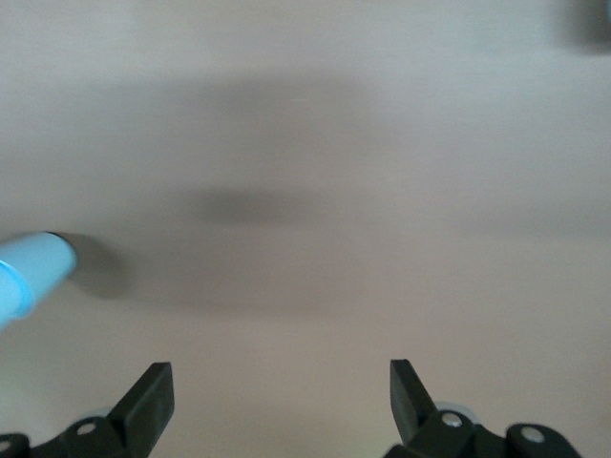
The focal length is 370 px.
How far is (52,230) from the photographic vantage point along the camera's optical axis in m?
0.450

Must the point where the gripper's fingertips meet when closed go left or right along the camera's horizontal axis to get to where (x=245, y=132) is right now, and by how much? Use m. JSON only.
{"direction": "left", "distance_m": 0.052}

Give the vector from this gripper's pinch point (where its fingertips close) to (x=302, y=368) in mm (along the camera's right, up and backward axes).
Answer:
(3, -123, -323)

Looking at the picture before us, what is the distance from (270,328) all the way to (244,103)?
27.1cm

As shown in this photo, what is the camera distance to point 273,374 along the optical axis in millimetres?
497

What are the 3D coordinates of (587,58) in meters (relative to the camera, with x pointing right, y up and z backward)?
(0.239, 0.147, -0.313)

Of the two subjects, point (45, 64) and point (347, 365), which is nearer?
point (45, 64)

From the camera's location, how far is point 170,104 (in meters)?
0.373

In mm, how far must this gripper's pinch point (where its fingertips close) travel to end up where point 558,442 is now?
103

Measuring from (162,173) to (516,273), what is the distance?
0.400 metres

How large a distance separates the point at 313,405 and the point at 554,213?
1.247 feet

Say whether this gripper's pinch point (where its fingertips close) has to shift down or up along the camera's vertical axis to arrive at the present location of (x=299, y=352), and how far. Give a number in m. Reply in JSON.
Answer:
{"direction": "down", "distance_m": 0.098}

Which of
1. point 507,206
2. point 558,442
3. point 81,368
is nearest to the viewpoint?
point 558,442

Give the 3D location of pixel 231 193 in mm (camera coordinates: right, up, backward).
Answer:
(-83, 41, -403)

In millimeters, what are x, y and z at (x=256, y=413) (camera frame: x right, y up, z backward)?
(-74, -264, -530)

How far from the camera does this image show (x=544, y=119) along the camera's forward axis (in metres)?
0.336

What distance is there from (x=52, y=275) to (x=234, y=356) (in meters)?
0.236

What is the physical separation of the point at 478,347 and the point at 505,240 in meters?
0.141

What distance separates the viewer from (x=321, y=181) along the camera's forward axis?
1.264ft

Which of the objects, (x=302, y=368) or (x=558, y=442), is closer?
(x=558, y=442)

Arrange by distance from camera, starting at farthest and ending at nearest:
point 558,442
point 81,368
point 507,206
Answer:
point 81,368
point 507,206
point 558,442

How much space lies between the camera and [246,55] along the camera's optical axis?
1.135 ft

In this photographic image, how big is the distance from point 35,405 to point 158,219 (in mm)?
422

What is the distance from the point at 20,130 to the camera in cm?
40.3

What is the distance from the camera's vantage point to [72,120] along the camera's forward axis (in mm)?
392

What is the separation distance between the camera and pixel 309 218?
1.320 ft

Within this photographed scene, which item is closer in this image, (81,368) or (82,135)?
(82,135)
